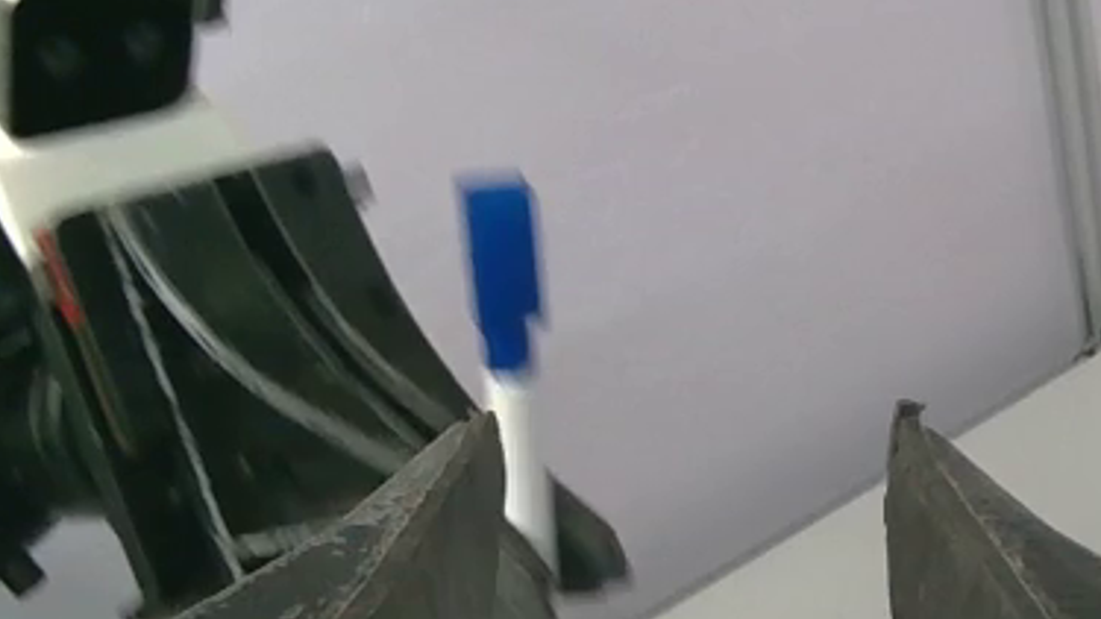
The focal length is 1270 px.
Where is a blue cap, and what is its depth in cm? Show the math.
Position in the image: (500, 227)
Edges: (494, 180), (518, 369)
Size in pixels = sqrt((518 - 494)**2 + (369 - 180)**2) = 191 px
Real size ~ 3.3 cm
Distance from the camera = focal length * real size / size in pixels = 1270 * 3.3 / 191 = 21.9 cm
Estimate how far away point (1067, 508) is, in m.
0.893
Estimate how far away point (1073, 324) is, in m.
1.105
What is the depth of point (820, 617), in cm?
85.8
